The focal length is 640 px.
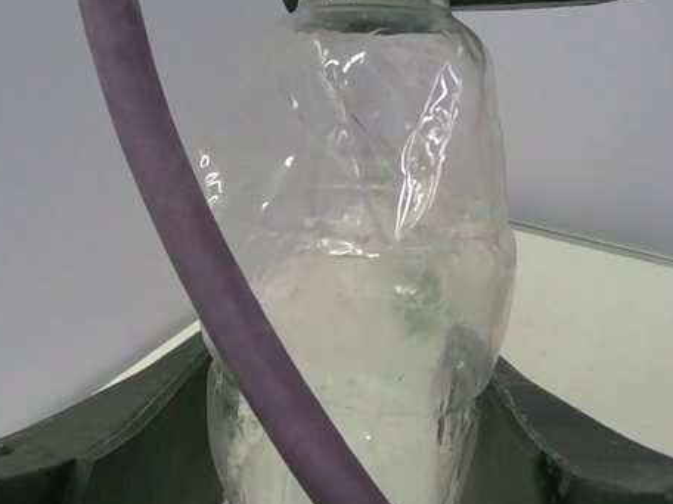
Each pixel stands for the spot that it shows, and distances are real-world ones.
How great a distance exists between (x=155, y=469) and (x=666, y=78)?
81.5 cm

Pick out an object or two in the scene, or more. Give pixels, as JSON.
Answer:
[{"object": "crinkled clear bottle", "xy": [371, 254]}]

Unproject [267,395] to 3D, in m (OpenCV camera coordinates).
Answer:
(-0.008, 0.016, 0.072)

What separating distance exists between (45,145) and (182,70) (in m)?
0.18

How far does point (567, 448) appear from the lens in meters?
0.08

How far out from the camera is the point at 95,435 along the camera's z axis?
0.08 meters

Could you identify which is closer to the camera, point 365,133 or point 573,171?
point 365,133

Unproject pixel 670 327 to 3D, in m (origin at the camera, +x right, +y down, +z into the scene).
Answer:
(0.373, 0.085, 0.690)

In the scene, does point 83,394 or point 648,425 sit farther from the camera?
point 83,394

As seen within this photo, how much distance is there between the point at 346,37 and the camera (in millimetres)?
98

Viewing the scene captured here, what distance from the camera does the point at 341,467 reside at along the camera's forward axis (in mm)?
72

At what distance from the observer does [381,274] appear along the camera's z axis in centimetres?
9.7

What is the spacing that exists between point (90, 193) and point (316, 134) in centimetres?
67.0

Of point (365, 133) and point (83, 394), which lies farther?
point (83, 394)

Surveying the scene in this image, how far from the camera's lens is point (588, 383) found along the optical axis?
64.2 cm

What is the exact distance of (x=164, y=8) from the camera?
28.43 inches

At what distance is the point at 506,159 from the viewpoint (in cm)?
95.9

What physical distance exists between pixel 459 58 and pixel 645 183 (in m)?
0.83
